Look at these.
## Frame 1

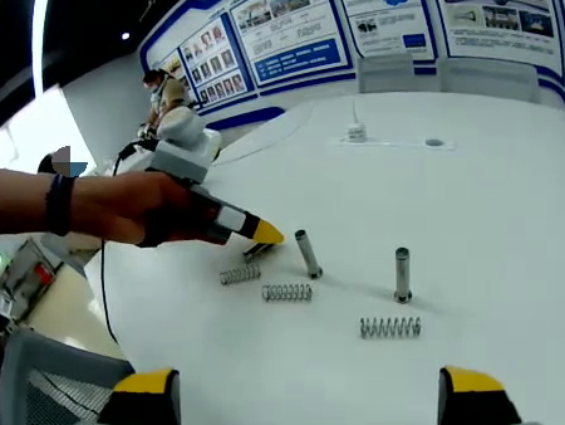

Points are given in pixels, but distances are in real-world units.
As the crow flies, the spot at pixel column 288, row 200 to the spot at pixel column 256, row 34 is two hundred seventy-one centimetres.
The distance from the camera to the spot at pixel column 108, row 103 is three hundred fifty-two centimetres.
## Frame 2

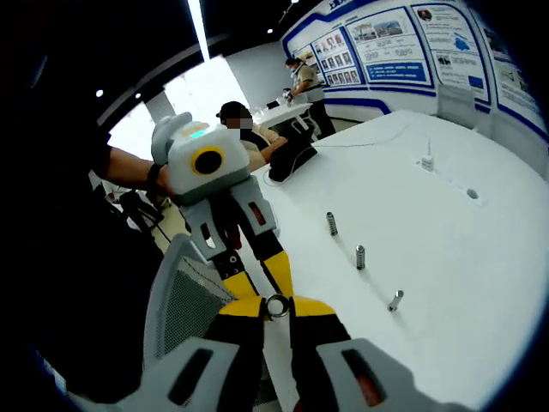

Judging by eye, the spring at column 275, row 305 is eleven centimetres from the camera.
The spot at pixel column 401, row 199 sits thirty-six centimetres from the camera.
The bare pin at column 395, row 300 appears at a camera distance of nineteen centimetres.
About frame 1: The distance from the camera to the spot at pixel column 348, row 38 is one hundred eighty-nine centimetres.
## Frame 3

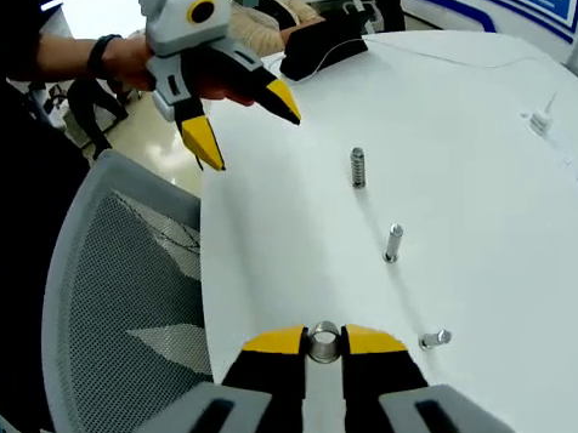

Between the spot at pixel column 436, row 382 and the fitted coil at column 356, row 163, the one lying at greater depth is the fitted coil at column 356, row 163.
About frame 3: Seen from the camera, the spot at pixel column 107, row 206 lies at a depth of twenty-six centimetres.
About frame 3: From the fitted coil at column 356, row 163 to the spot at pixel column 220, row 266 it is twenty centimetres.
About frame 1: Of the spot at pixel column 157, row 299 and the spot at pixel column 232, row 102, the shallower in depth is the spot at pixel column 157, row 299.
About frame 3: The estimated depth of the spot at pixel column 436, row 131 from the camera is thirty-three centimetres.
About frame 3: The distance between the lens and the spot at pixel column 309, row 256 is twenty-eight centimetres.
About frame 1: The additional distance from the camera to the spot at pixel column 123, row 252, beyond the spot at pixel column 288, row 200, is nine centimetres.
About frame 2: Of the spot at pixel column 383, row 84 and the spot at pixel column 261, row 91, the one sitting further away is the spot at pixel column 261, row 91.
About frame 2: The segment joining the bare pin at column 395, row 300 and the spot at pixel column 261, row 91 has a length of four hundred seventy-nine centimetres.
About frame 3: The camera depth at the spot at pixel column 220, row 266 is thirty centimetres.
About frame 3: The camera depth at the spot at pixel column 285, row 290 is twenty-six centimetres.
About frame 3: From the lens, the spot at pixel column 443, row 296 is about twenty-one centimetres away.
